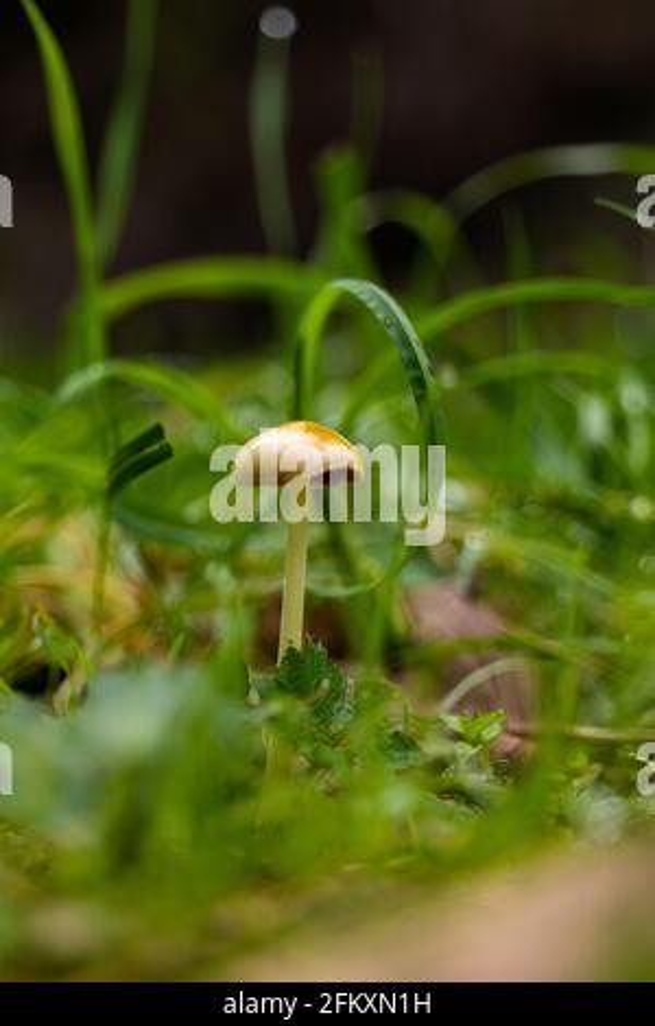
Q: Measure the width of the mushroom stem located at x=293, y=588 from the image. Reply in plain English.
A: It's about 0.004 m across.
Q: Measure the width of the mushroom located at x=304, y=474 from the image. Reply in plain English.
A: It's about 0.024 m across.
Q: Give the depth of the mushroom stem located at x=293, y=588 relative to the camera. Reply in plain English.
A: The mushroom stem located at x=293, y=588 sits about 0.446 m away.
Q: Depth estimate for the mushroom located at x=304, y=474, please. Reply in plain English.
A: I'd estimate 0.433 m.
